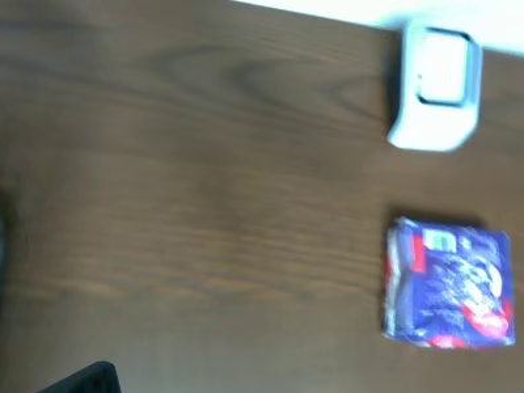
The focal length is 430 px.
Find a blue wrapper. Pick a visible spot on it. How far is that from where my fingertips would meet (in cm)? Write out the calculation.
Where the fingertips would meet: pixel (315, 387), depth ≈ 9.5 cm
Blue wrapper: pixel (449, 300), depth ≈ 42.3 cm
Forward = object depth − fingertip depth = 42.3 − 9.5 = 32.8 cm
Right of the fingertips ≈ 13.0 cm
Down from the fingertips ≈ 3.0 cm
Distance = √(forward² + right² + down²) = √(32.8² + 13.0² + 3.0²) = 35.4 cm
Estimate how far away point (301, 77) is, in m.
0.502
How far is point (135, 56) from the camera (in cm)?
45.4
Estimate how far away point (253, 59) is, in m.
0.490
